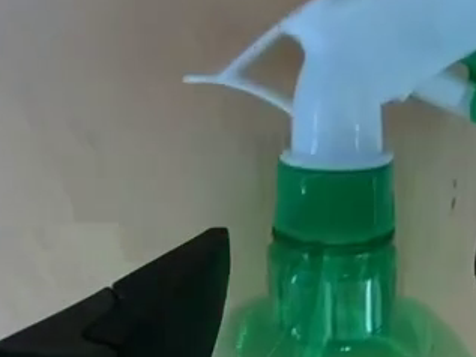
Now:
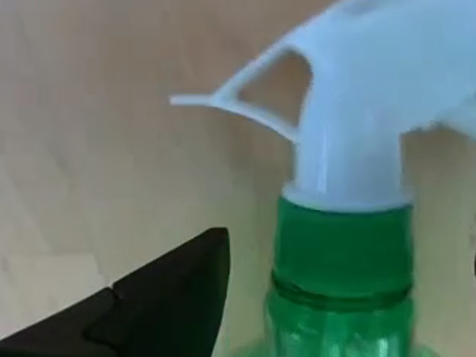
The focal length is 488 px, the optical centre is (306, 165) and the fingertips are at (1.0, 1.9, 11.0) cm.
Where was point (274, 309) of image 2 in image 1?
[275, 256]
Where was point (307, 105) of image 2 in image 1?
[300, 81]
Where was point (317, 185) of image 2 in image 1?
[310, 149]
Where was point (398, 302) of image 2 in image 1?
[381, 246]
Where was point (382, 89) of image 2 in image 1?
[362, 68]
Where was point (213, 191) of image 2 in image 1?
[222, 163]
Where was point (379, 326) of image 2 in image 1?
[364, 267]
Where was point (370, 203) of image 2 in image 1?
[354, 163]
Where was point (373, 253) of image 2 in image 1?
[358, 206]
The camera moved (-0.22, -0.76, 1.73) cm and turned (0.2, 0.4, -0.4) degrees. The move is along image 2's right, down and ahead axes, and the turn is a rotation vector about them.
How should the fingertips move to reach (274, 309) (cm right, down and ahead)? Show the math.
Same point in image 1: (275, 256)
Lens distortion: small
Without the rotation = (275, 256) rotated by (-0.2, -0.4, 0.4) degrees = (271, 258)
Shift in y = 258 - 309 = -51 px
Pixels from centre = 258 - 165 = 93 px
Depth = (focal length × move down - pixels from centre × move ahead) / shift = (488 × (-0.76) - 93 × 1.73) / (-51) = (-370.88 - 160.89) / (-51) = -531.77 / (-51) = 10.4 cm
Right of the camera = (x - centre x) × depth / focal length = (274 - 306) × 10.4 / 488 = -0.7 cm
Down from the camera = (y - centre y) × depth / focal length = (309 - 165) × 10.4 / 488 = 3.1 cm
From the fingertips = (right, down, depth) - fingertips = (-0.7, 3.1, 10.4) - (1.0, 1.9, 11.0) = (-1.7, 1.2, -0.6) cm
Between the fingers? yes
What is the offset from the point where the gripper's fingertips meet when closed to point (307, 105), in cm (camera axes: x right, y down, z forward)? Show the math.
Same point in image 1: (300, 81)
Lens distortion: small
Without the rotation = (300, 81) rotated by (-0.2, -0.4, 0.4) degrees = (297, 83)
Shift in y = 83 - 105 = -22 px
Pixels from centre = 83 - 165 = -82 px
Depth = (focal length × move down - pixels from centre × move ahead) / shift = (488 × (-0.76) - (-82) × 1.73) / (-22) = (-370.88 - (-141.86)) / (-22) = -229.02 / (-22) = 10.4 cm
Right of the camera = (x - centre x) × depth / focal length = (307 - 306) × 10.4 / 488 = 0.0 cm
Down from the camera = (y - centre y) × depth / focal length = (105 - 165) × 10.4 / 488 = -1.3 cm
From the fingertips = (right, down, depth) - fingertips = (0.0, -1.3, 10.4) - (1.0, 1.9, 11.0) = (-1.0, -3.2, -0.6) cm
Between the fingers? no
